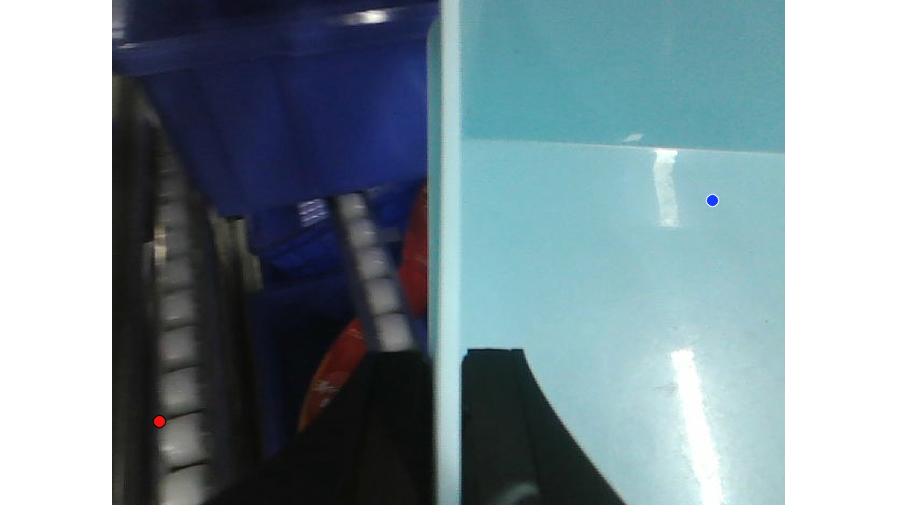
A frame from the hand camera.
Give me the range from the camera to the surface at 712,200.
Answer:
The estimated depth of the surface at 712,200 from the camera is 23.2 cm.
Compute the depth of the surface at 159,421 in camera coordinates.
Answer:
From the look of it, the surface at 159,421 is 36.5 cm from the camera.
